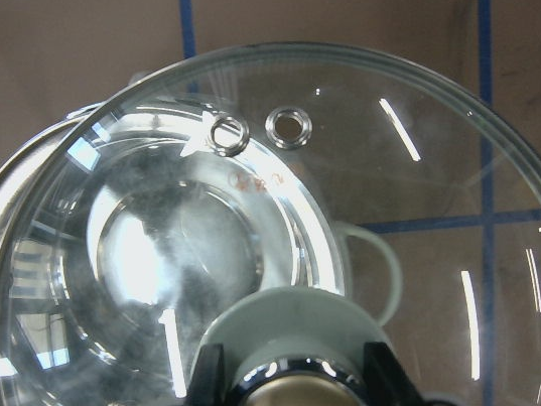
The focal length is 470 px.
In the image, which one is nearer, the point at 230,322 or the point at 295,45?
the point at 230,322

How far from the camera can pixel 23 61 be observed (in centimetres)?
37.9

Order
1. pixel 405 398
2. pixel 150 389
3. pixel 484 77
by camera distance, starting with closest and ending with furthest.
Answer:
pixel 405 398 → pixel 150 389 → pixel 484 77

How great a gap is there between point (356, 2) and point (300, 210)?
0.20 metres

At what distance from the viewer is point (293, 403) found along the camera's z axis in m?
0.13

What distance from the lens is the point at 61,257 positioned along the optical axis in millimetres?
235

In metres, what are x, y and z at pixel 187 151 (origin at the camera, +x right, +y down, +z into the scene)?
(-0.044, -0.027, 0.248)

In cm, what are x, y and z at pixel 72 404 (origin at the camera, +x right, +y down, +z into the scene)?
(-9.4, 9.5, 21.9)

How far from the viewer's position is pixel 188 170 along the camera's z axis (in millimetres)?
259

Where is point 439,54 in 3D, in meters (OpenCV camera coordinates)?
(0.134, -0.118, 0.369)

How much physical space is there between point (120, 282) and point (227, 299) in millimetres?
63

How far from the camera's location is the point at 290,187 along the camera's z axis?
0.26 meters

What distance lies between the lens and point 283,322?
6.26 inches

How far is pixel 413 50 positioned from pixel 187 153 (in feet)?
0.72

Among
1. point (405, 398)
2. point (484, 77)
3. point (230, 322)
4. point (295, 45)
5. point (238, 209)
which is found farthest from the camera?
point (484, 77)

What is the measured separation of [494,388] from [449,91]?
295 mm

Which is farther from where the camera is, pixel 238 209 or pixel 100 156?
pixel 238 209

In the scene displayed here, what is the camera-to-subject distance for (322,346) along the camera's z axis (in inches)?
6.02

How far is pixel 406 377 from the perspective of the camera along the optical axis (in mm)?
131

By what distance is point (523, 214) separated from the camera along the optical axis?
1.211 ft

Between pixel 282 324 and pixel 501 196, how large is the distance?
28.0 centimetres

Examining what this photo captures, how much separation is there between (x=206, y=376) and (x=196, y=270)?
0.15 m

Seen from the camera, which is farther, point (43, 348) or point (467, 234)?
point (467, 234)
